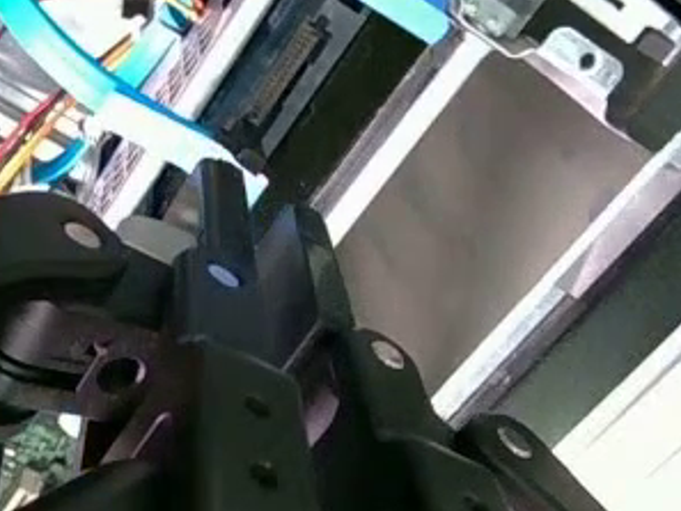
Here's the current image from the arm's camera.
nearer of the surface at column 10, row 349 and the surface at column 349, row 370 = The surface at column 10, row 349
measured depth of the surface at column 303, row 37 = 17.6 cm
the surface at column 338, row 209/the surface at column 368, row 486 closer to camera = The surface at column 368, row 486
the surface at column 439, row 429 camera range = 11.9 cm
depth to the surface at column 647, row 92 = 17.5 cm
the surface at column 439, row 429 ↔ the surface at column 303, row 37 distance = 8.8 cm
